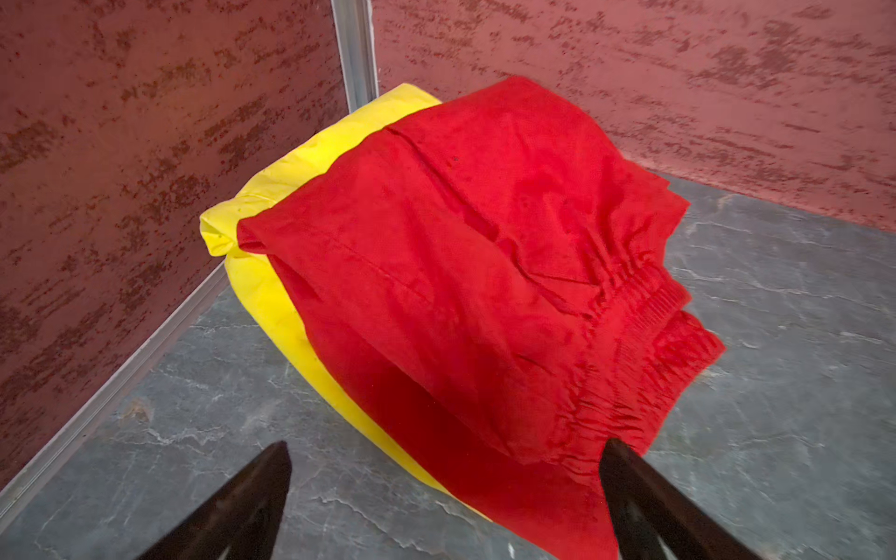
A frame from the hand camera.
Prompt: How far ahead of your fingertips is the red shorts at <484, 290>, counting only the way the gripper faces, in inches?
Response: Moving straight along its axis, the tool tip reaches the level of the red shorts at <484, 290> after 3.5 inches.

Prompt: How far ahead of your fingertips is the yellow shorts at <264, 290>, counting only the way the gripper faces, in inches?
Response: Moving straight along its axis, the tool tip reaches the level of the yellow shorts at <264, 290> after 5.0 inches.

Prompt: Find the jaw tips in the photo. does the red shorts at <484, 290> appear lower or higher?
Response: In the photo, the red shorts at <484, 290> appears higher than the jaw tips.

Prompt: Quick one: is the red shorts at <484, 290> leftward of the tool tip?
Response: Nope

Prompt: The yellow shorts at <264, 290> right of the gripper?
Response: Nope

